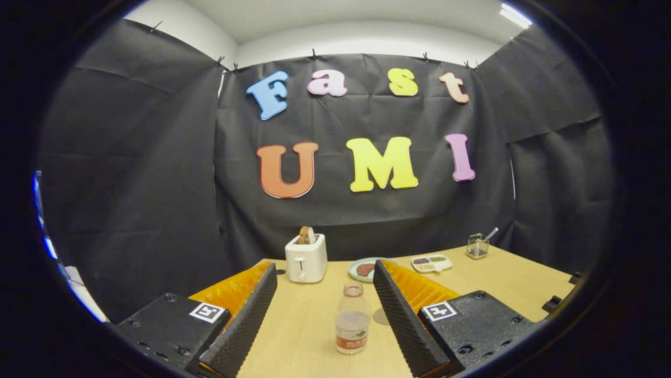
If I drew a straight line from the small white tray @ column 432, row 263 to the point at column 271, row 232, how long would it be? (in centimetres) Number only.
76.4
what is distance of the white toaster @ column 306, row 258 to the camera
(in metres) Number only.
0.618
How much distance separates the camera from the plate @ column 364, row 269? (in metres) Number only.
0.680
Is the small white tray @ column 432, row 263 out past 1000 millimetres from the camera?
no
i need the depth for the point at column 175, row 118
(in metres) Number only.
0.705
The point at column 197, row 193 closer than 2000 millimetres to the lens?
yes
